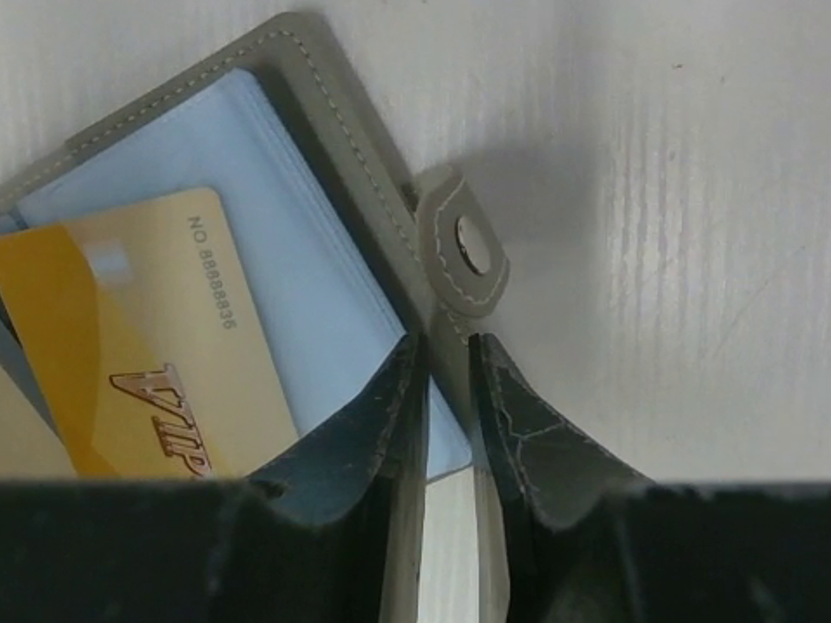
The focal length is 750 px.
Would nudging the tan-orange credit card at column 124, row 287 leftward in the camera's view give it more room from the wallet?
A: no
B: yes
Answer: B
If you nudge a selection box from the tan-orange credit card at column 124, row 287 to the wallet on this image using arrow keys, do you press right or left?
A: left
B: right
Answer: B
